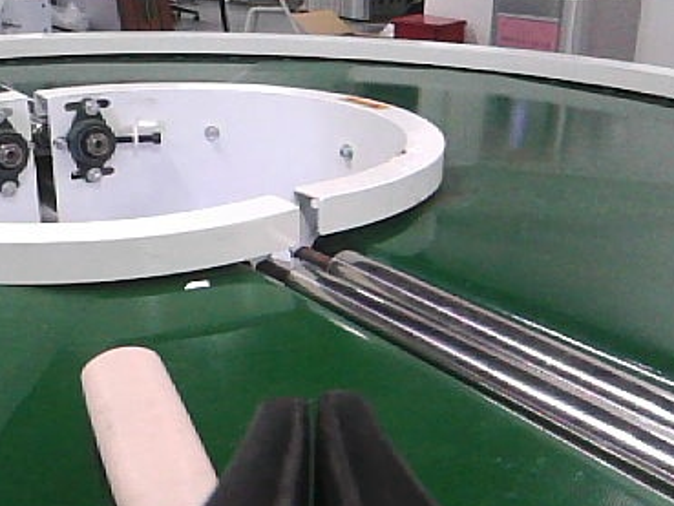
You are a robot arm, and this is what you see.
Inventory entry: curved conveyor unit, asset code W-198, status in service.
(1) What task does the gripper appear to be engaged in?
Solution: Possibly picking an object from a conveyor
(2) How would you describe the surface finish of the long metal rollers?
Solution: The rollers have a smooth, polished finish with bright reflective streaks along their length.
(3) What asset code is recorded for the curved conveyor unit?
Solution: W-198
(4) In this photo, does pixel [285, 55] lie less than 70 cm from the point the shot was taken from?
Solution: no
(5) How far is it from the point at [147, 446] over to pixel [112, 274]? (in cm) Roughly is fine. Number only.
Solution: 30
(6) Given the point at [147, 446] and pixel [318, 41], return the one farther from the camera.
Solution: pixel [318, 41]
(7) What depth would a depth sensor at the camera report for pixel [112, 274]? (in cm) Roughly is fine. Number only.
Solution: 64
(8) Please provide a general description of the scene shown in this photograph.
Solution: The photograph shows a glossy green surface, resembling a curved conveyor, bordered by white walls and crossed by shiny metal rollers. A pale cylindrical object lies on the surface near the dark gripper fingers at the bottom of the view. Various items, including a red object, are visible in the background of the room.
